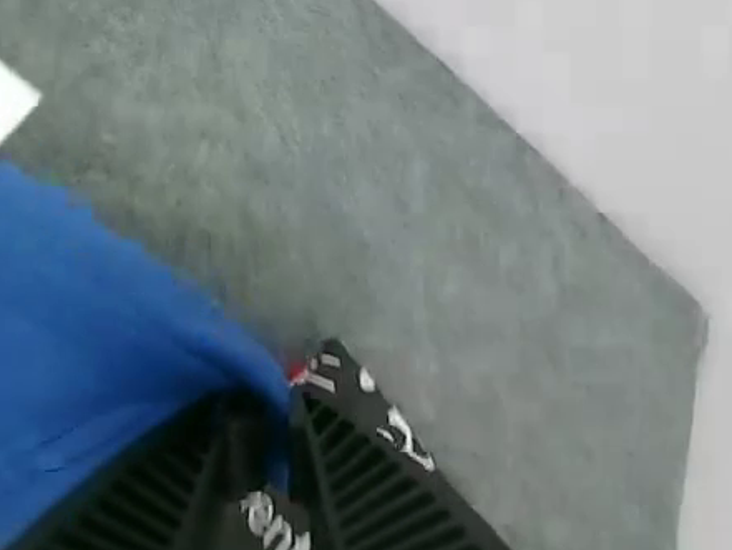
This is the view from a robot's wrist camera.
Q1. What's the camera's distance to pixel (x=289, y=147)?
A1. 15.1 inches

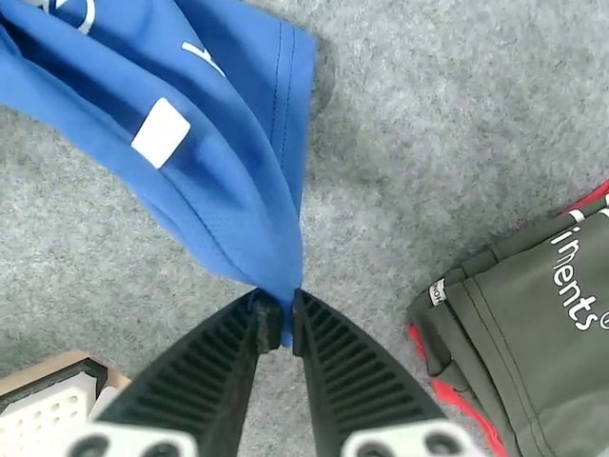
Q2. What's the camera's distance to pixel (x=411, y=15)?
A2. 8.9 inches

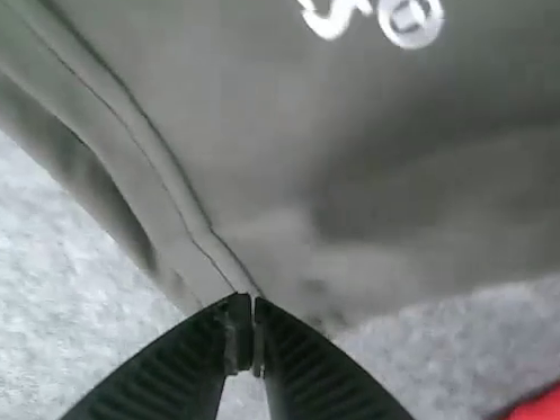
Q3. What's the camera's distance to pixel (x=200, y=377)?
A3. 3.9 inches

